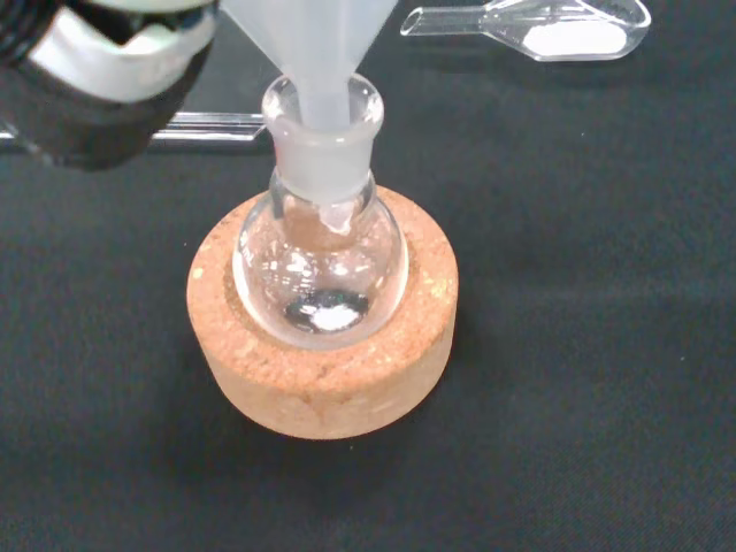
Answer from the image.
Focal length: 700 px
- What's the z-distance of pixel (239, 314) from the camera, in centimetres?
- approximately 19.3 centimetres
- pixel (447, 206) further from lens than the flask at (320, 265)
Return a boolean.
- true
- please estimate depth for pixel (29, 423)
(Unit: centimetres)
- approximately 20.6 centimetres
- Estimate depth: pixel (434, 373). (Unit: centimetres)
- approximately 20.3 centimetres
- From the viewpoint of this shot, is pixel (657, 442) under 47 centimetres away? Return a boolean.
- true
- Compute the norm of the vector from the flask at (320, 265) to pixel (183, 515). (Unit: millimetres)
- approximately 77 millimetres
